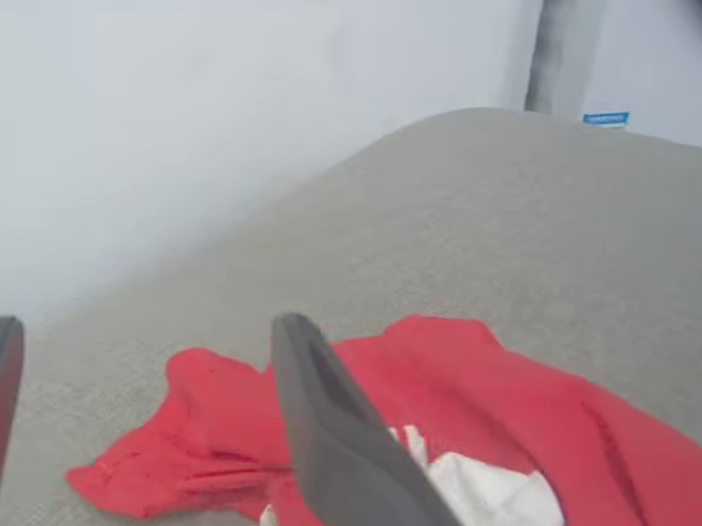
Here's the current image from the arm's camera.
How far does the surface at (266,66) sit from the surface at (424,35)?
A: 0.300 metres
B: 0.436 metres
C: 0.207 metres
A
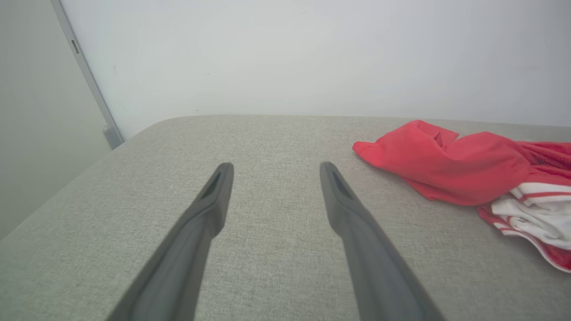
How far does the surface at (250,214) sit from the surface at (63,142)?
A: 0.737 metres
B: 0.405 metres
A
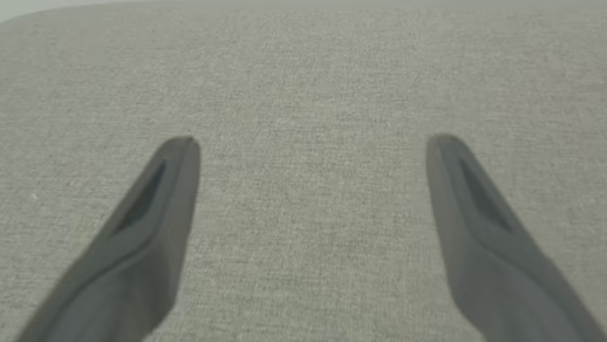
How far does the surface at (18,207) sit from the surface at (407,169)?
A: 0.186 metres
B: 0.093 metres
A
